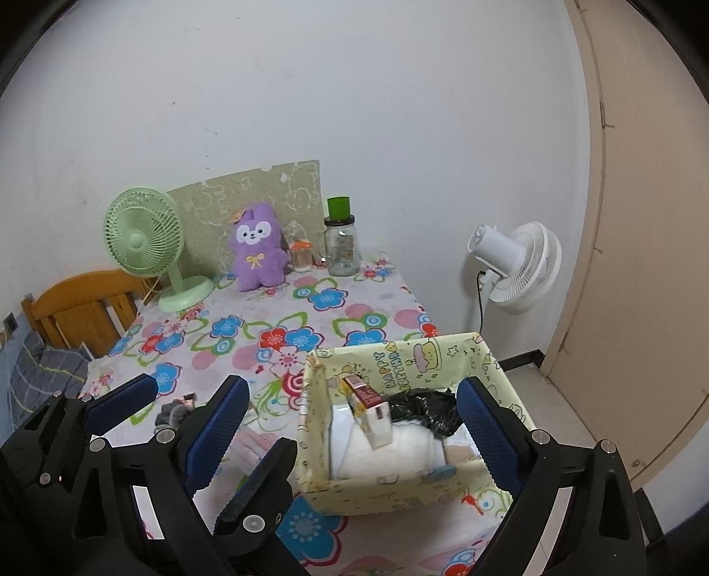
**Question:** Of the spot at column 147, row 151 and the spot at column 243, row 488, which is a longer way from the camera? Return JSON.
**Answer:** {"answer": "spot at column 147, row 151"}

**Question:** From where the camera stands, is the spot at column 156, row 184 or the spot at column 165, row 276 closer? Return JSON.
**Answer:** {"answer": "spot at column 156, row 184"}

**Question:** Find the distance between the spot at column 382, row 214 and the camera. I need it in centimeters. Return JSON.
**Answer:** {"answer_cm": 74.0}

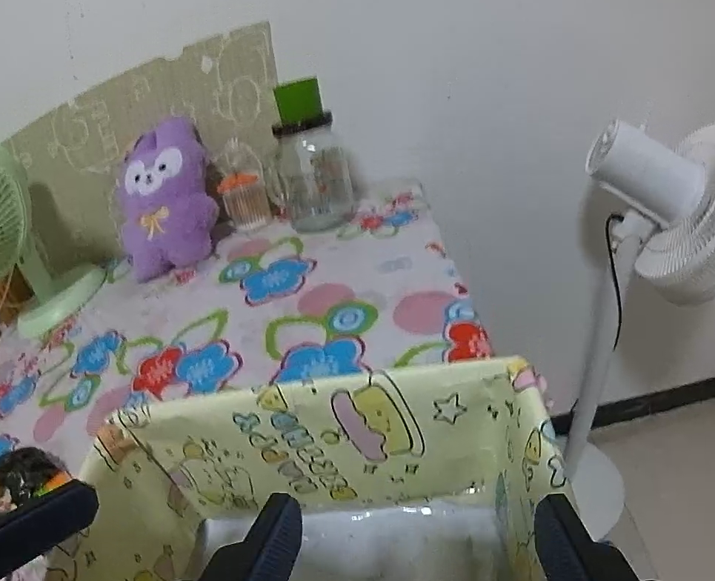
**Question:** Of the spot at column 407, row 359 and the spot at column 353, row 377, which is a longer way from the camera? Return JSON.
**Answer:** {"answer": "spot at column 407, row 359"}

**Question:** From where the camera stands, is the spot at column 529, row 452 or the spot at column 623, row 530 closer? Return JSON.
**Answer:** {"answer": "spot at column 529, row 452"}

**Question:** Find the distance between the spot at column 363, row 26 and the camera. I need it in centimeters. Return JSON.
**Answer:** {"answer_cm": 55.7}

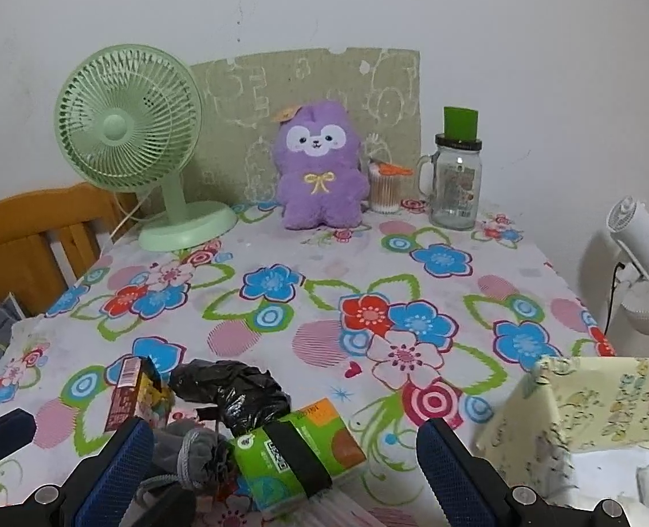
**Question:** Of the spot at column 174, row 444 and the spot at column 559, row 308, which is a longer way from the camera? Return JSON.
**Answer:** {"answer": "spot at column 559, row 308"}

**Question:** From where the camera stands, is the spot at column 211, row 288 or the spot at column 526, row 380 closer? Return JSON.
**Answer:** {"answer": "spot at column 526, row 380"}

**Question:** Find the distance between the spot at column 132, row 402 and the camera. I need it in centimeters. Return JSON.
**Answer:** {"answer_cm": 19.3}

